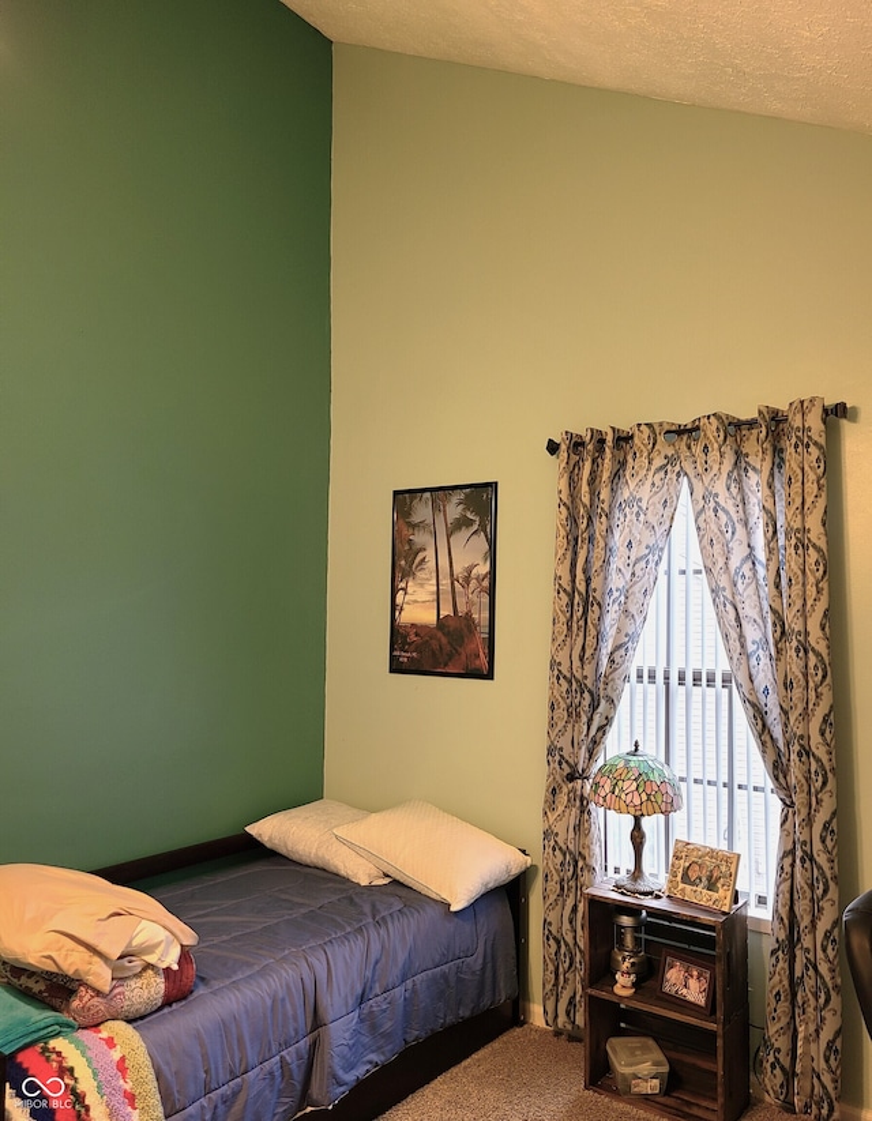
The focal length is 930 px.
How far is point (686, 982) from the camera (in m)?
2.814
